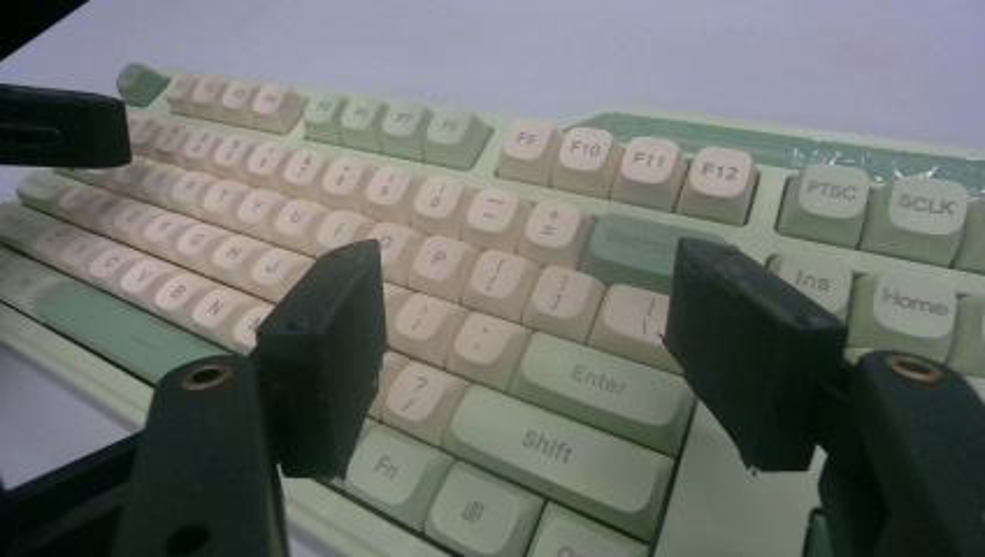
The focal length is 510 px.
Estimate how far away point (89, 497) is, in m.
0.062
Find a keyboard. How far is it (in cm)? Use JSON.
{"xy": [544, 449], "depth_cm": 11.2}
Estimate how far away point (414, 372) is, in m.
0.129
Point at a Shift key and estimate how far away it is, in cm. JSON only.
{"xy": [602, 476], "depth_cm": 10.6}
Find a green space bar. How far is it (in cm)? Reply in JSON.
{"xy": [128, 335], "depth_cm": 15.8}
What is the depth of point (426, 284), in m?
0.145
